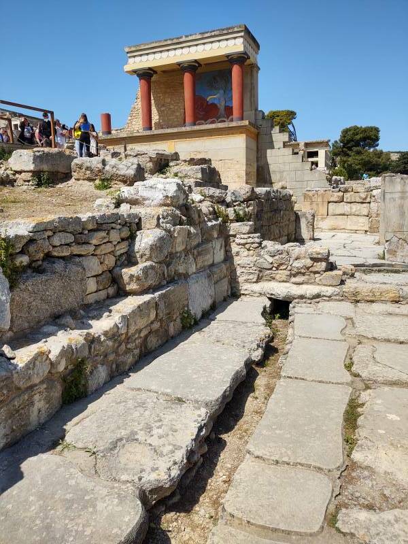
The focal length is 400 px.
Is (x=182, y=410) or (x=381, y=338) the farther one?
(x=381, y=338)

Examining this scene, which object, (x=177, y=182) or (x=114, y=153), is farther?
(x=114, y=153)

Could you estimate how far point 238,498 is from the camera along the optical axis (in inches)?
81.7

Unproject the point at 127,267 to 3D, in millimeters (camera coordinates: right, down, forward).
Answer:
(-731, -42, 3863)

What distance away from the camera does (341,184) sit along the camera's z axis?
1542cm

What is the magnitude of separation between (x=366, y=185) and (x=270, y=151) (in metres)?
4.39

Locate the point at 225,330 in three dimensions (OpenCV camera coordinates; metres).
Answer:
(0.23, 0.63, 4.39)

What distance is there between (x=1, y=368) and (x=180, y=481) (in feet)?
3.91

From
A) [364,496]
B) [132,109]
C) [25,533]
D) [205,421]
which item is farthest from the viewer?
[132,109]

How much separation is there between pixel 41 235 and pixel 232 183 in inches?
507

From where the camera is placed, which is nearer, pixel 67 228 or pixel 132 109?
pixel 67 228

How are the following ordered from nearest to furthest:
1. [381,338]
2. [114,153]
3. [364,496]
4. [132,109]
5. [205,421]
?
[364,496] → [205,421] → [381,338] → [114,153] → [132,109]

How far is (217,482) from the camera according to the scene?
95.2 inches

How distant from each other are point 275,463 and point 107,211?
298 cm

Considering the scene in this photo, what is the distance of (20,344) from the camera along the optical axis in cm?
264

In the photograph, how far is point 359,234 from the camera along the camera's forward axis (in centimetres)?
1274

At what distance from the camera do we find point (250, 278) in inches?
234

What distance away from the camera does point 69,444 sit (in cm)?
228

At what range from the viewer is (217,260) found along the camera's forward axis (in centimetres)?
575

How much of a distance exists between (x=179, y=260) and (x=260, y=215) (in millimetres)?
2948

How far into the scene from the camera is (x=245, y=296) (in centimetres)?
586

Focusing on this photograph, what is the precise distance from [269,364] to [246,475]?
185 cm

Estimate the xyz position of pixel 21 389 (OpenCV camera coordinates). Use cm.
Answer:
(-105, 68, 233)
